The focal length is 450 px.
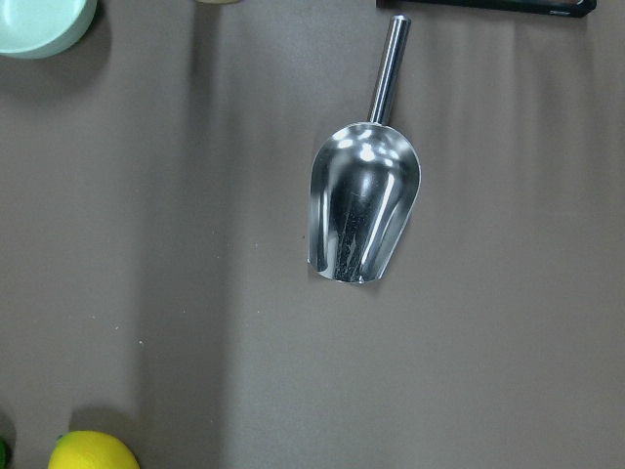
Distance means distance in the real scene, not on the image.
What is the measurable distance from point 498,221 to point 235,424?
0.32 m

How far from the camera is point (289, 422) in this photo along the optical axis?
43.2 centimetres

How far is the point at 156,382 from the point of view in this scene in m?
0.43

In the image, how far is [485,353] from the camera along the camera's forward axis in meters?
0.44

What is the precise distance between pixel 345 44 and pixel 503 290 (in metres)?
0.29

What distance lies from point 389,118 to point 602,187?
8.80 inches

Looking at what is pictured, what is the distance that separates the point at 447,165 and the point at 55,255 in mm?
389

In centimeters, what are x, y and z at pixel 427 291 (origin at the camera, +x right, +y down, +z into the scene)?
(11.1, 5.7, 44.0)

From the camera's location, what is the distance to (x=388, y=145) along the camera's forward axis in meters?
0.40

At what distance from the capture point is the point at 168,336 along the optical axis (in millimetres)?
431

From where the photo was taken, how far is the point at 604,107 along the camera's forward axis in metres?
0.45

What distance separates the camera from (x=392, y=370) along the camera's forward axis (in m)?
0.44

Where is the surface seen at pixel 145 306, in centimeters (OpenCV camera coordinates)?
(-16.0, 7.0, 43.1)

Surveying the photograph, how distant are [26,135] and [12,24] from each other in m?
0.11

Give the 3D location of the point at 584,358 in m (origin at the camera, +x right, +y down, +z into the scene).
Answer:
(0.267, 0.123, 0.444)

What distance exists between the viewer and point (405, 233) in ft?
1.45

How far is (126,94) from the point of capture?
1.434 feet

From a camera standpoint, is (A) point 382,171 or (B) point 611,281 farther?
(B) point 611,281

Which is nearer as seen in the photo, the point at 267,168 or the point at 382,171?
the point at 382,171

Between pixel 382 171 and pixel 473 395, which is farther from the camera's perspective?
pixel 473 395

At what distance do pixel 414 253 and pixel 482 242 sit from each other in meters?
0.07
